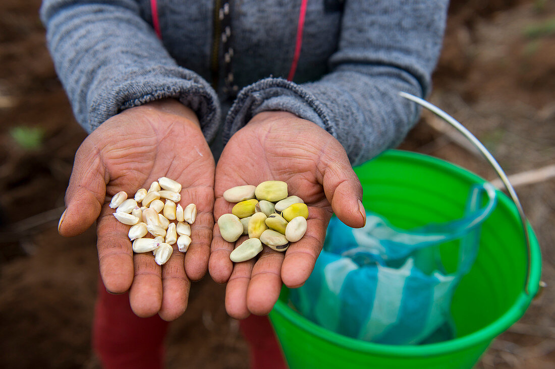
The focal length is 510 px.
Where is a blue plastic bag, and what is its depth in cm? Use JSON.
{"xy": [391, 276], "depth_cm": 43.4}
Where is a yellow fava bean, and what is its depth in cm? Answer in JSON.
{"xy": [271, 191], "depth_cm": 39.2}
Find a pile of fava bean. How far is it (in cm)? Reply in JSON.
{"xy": [263, 218], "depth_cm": 38.9}
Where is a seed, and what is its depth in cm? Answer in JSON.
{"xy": [246, 250], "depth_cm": 36.4}
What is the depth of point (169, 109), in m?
0.419
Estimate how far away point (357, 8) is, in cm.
44.4
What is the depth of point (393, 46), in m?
0.446
